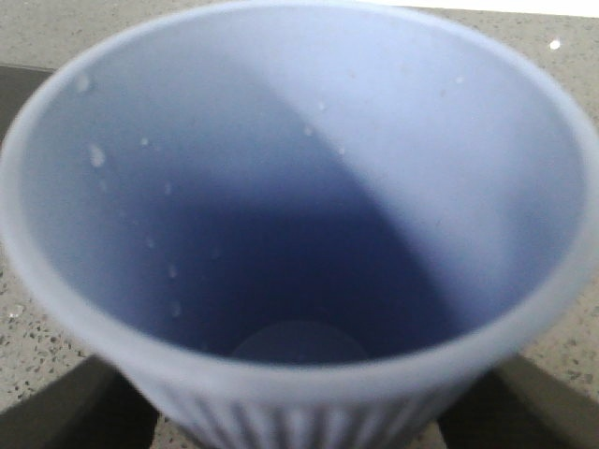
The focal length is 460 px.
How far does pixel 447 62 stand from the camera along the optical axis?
9.2 cm

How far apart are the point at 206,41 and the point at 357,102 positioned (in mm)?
36

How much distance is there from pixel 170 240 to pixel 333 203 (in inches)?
1.75

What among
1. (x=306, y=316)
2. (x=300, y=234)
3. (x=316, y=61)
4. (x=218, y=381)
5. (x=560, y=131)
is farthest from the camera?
(x=306, y=316)

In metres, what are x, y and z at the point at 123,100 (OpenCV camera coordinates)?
(-0.035, -0.022, 0.090)

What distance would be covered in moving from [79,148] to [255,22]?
1.75 inches

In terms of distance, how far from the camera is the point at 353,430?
2.46 inches

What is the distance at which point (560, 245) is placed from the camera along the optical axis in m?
0.063

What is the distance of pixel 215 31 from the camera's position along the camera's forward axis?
9.6cm

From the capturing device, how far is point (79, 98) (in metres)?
0.082

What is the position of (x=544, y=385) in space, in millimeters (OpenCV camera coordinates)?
(41, 29, 78)

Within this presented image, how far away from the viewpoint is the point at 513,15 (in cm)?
27.9

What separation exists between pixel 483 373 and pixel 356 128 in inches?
2.38

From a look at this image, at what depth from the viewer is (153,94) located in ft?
0.309

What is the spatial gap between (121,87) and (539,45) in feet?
0.809

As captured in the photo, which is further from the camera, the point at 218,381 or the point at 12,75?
the point at 12,75

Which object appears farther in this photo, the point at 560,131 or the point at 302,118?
the point at 302,118

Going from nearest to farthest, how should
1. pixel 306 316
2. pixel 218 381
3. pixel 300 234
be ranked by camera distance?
pixel 218 381 → pixel 300 234 → pixel 306 316

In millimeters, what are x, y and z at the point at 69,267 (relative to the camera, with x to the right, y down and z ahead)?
(-37, 8, 73)

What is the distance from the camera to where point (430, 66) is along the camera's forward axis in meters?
0.095

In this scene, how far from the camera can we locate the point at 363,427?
62 millimetres

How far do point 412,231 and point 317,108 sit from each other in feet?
0.127
